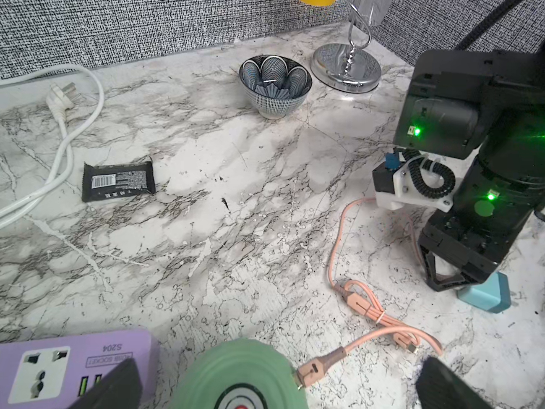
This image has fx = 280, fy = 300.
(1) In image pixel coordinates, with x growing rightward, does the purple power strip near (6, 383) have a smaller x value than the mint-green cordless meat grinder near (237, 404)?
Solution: yes
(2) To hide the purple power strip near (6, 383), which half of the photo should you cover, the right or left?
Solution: left
